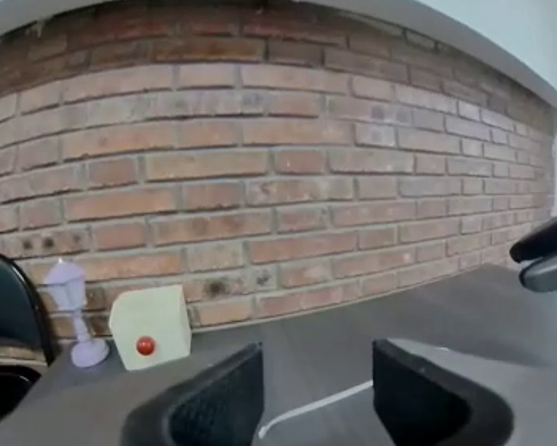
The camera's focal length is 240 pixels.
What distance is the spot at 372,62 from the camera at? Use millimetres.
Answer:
488 millimetres
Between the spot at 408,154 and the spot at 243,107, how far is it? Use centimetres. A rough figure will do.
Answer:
41 centimetres
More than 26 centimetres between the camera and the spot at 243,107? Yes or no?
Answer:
Yes
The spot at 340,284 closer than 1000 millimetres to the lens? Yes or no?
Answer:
Yes
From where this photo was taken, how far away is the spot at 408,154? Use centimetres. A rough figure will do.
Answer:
53 centimetres
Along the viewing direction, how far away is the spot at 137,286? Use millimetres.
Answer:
446 millimetres
